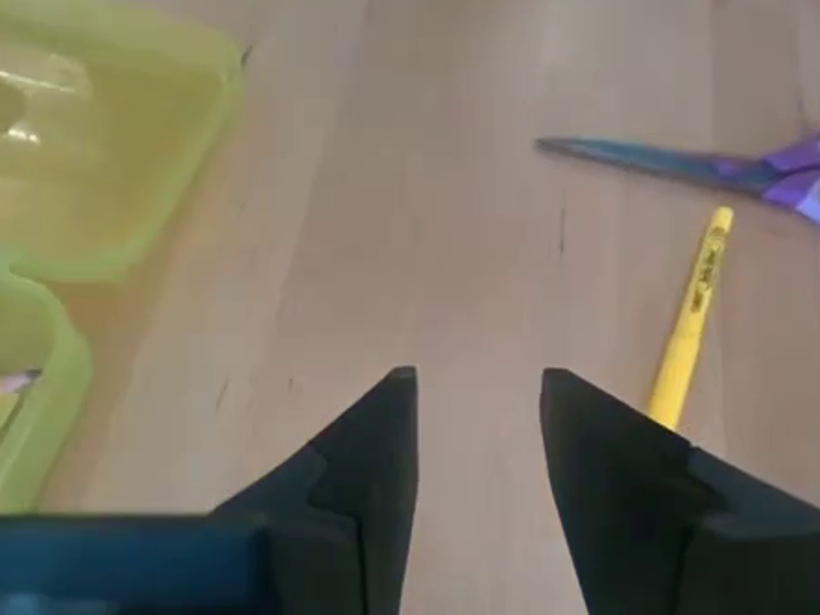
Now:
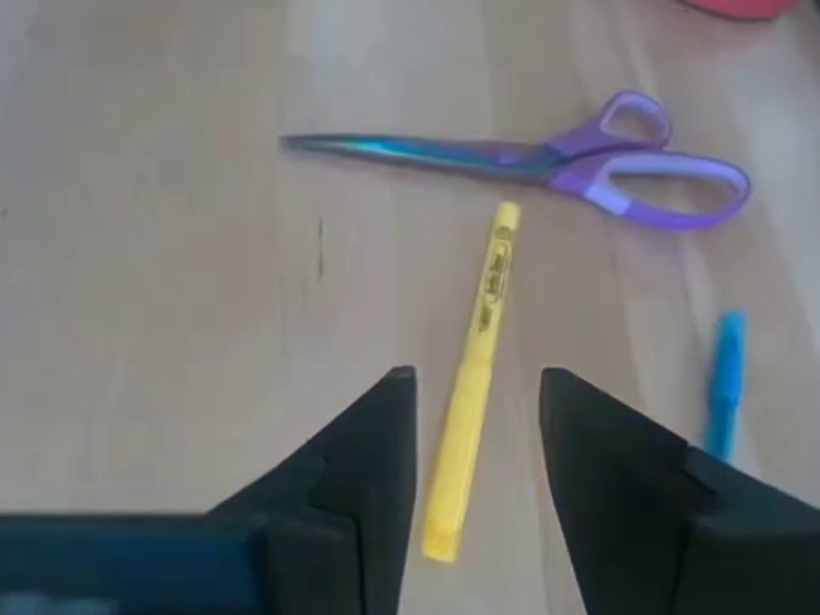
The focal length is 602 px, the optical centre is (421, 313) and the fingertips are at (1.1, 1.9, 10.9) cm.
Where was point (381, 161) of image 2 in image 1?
[616, 165]
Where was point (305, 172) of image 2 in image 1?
[552, 170]
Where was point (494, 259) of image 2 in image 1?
[708, 254]
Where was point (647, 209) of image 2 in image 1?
out of view
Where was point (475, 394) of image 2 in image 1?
[683, 364]
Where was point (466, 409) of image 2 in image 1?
[674, 376]
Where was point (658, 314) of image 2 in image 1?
out of view
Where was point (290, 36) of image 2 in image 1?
[544, 49]
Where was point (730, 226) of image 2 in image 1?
out of view
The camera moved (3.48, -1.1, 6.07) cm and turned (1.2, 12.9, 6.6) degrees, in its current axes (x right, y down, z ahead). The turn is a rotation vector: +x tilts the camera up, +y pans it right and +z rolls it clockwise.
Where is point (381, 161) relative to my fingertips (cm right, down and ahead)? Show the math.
In image 1: (616, 165)
Lens distortion: small
With the camera's turn undone = (616, 165) rotated by (-1.2, -12.9, -6.6) degrees = (457, 171)
Parallax in x = 457 - 381 = 76 px
Pixels from centre = 457 - 421 = 36 px
Depth = (focal length * move right - pixels from centre * move ahead) / parallax = (602 * 3.48 - 36 * 6.07) / 76 = (2094.96 - 218.52) / 76 = 1876.44 / 76 = 24.7 cm
Right of the camera = (x - centre x) * depth / focal length = (381 - 421) * 24.7 / 602 = -1.6 cm
Down from the camera = (y - centre y) * depth / focal length = (161 - 313) * 24.7 / 602 = -6.2 cm
From the fingertips = (right, down, depth) - fingertips = (-1.6, -6.2, 24.7) - (1.1, 1.9, 10.9) = (-2.7, -8.1, 13.8) cm
Is that point where the fingertips would close? no
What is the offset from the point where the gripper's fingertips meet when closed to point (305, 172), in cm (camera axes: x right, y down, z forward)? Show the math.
In image 1: (552, 170)
Lens distortion: small
With the camera's turn undone = (552, 170) rotated by (-1.2, -12.9, -6.6) degrees = (398, 180)
Parallax in x = 398 - 305 = 93 px
Pixels from centre = 398 - 421 = -23 px
Depth = (focal length * move right - pixels from centre * move ahead) / parallax = (602 * 3.48 - (-23) * 6.07) / 93 = (2094.96 - (-139.61)) / 93 = 2234.57 / 93 = 24.0 cm
Right of the camera = (x - centre x) * depth / focal length = (305 - 421) * 24.0 / 602 = -4.6 cm
Down from the camera = (y - centre y) * depth / focal length = (172 - 313) * 24.0 / 602 = -5.6 cm
From the fingertips = (right, down, depth) - fingertips = (-4.6, -5.6, 24.0) - (1.1, 1.9, 10.9) = (-5.7, -7.5, 13.1) cm
Is that point where the fingertips would close? no
